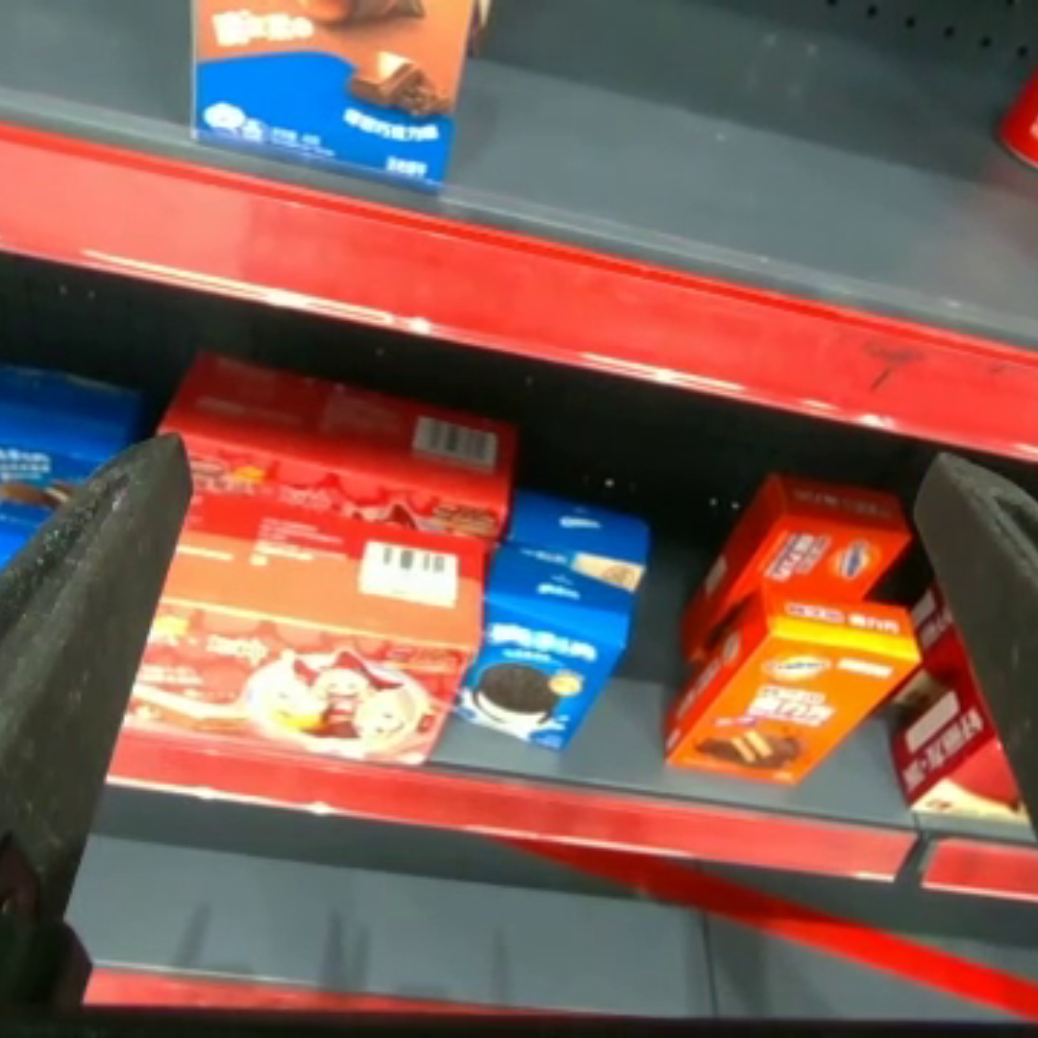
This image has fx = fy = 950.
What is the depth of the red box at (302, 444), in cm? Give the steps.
Physical size ≈ 23.2 cm
Endpoints: (169, 413), (509, 492)
Apparent size = sqrt((509 - 169)^2 + (492 - 413)^2) = 349 px
Distance = focal length * physical size / apparent size = 950 * 23.2 / 349 = 63.2 cm
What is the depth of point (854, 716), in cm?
65.2
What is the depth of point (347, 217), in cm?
34.2
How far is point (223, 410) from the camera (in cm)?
63.5
